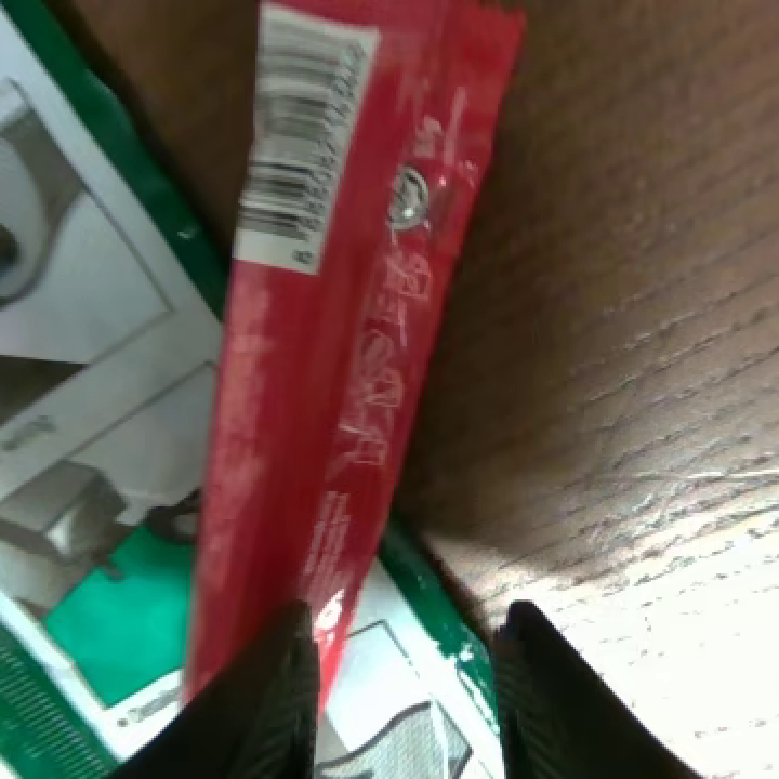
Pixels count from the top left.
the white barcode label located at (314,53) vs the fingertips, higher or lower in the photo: higher
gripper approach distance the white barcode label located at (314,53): 1.7 centimetres
